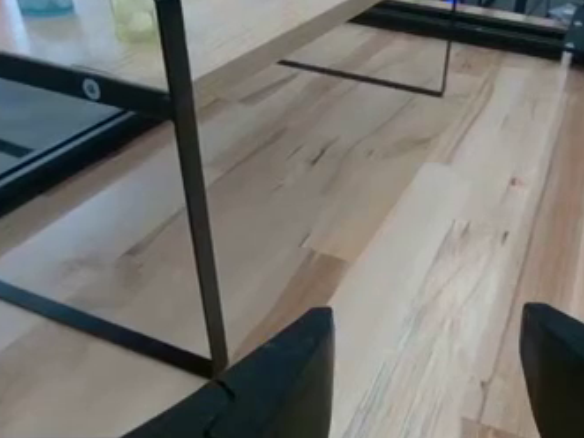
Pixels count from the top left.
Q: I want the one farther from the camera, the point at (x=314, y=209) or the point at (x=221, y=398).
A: The point at (x=314, y=209) is more distant.
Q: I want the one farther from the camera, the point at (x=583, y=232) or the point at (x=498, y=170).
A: The point at (x=498, y=170) is more distant.
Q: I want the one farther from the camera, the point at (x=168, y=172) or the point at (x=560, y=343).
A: The point at (x=168, y=172) is more distant.
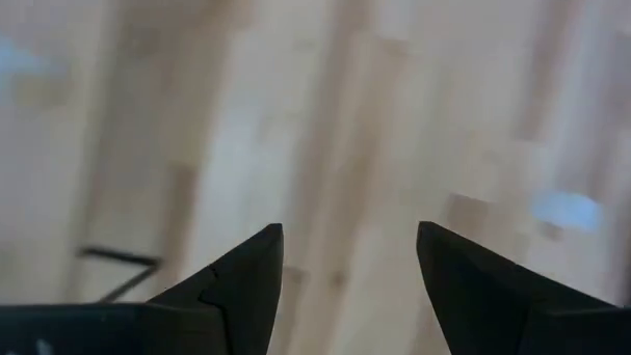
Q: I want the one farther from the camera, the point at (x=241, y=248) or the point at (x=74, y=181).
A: The point at (x=74, y=181) is more distant.
